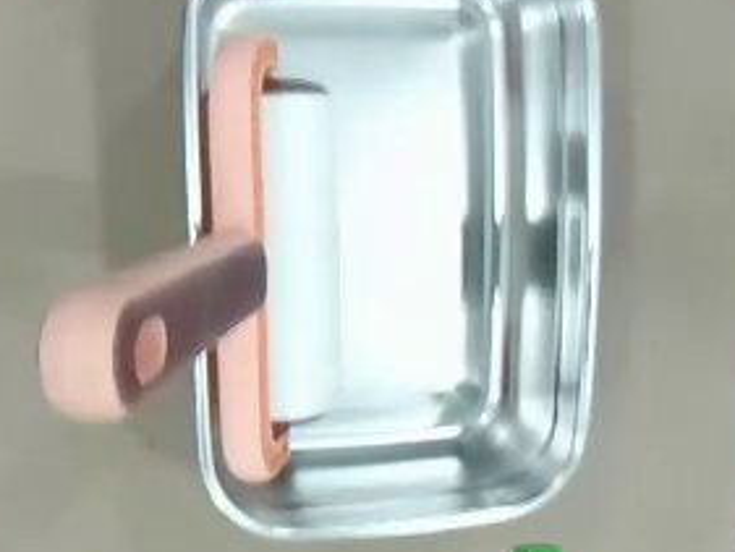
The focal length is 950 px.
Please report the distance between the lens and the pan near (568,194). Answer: Approximately 30.5 cm.
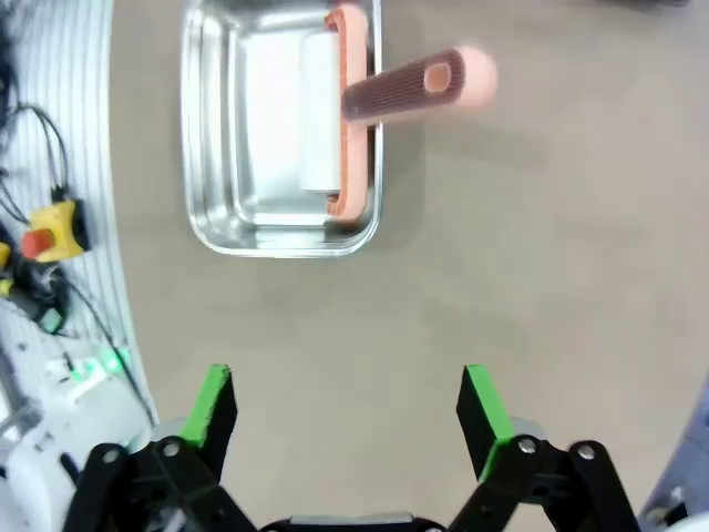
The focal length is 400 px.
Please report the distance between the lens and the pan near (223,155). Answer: Approximately 28.2 cm.
